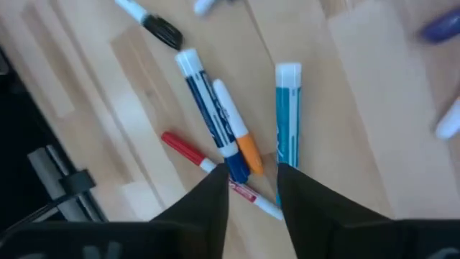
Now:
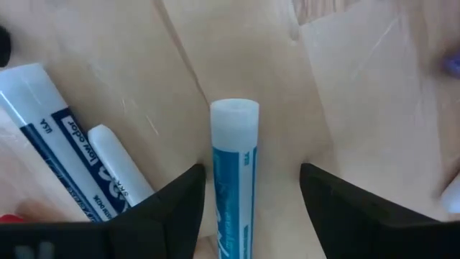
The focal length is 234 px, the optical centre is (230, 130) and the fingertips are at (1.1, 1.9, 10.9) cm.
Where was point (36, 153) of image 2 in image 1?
[189, 92]
